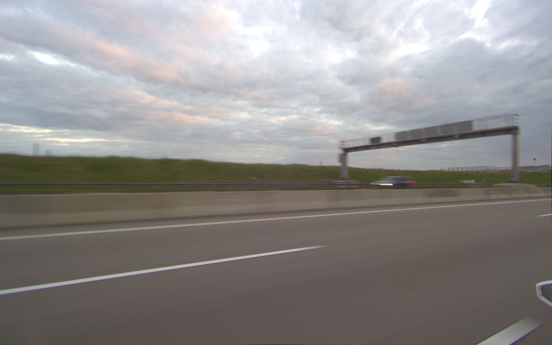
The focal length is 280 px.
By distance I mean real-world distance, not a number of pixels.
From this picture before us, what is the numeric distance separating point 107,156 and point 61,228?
26.6 metres

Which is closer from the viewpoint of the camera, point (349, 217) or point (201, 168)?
point (349, 217)

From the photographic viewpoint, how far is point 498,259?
5.34 metres

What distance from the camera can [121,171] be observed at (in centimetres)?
2895

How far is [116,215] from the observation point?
8277 millimetres

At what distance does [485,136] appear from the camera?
1045 inches

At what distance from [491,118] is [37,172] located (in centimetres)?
4181

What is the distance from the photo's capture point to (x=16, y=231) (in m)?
6.82

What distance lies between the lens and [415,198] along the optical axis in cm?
1573

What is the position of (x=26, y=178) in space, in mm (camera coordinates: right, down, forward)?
(-21567, 365, 24300)

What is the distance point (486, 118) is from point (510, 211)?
16.7 metres

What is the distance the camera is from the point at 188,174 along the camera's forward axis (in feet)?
105

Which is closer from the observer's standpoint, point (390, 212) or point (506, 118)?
point (390, 212)

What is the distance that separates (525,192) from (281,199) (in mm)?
23484

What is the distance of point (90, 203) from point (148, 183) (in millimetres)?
18199

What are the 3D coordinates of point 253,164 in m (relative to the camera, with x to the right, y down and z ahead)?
(-3.39, -1.42, 39.57)

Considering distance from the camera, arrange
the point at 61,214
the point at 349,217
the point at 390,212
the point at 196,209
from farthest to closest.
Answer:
1. the point at 390,212
2. the point at 349,217
3. the point at 196,209
4. the point at 61,214

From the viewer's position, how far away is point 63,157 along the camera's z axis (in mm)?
28432

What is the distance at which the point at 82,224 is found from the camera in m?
7.82

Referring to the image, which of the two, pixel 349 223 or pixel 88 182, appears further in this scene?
pixel 88 182

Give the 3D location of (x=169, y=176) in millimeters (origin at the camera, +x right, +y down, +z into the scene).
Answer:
(-11739, 225, 30548)

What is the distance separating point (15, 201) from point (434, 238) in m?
10.6

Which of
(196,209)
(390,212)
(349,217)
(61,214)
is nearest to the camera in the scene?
(61,214)
